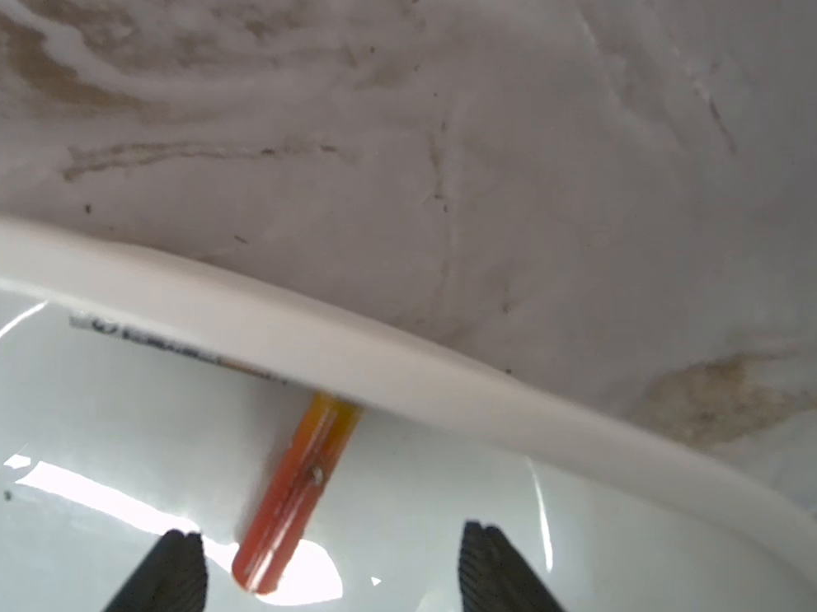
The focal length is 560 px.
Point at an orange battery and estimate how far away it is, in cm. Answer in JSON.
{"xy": [332, 417], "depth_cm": 11.5}
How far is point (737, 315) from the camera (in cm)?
12.7
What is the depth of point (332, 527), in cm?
12.1
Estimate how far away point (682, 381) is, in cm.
12.8
